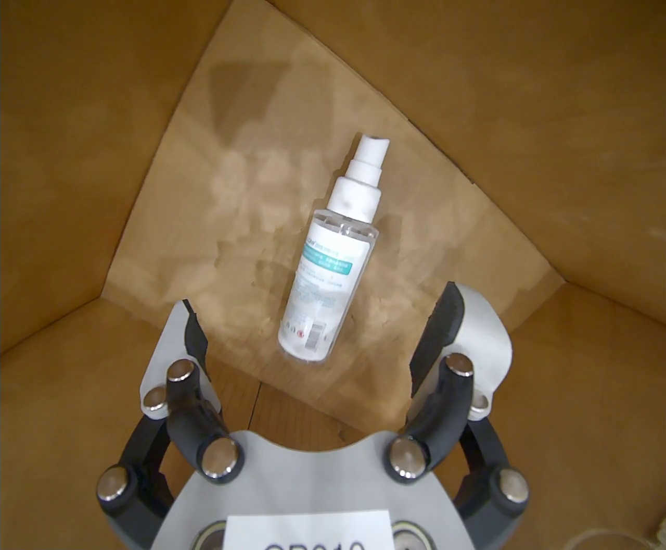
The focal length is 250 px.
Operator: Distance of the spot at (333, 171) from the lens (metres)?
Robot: 0.170 metres
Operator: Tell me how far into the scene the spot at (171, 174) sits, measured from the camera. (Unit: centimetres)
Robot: 16.7 centimetres
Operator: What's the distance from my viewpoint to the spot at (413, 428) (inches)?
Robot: 2.6 inches
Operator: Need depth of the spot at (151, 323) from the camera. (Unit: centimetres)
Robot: 20.2 centimetres
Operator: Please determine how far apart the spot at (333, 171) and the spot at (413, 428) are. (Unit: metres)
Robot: 0.151 metres
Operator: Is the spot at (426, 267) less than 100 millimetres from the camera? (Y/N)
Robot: N
